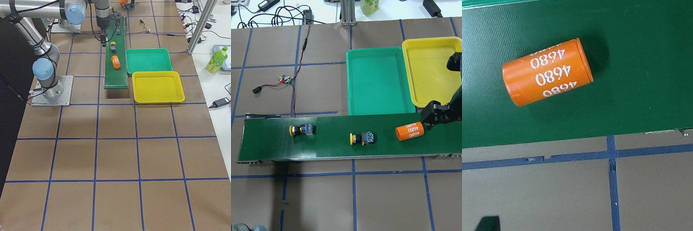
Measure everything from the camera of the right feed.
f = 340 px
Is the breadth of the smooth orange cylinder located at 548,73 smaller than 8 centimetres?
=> Yep.
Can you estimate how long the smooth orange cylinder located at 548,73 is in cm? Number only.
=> 8.2
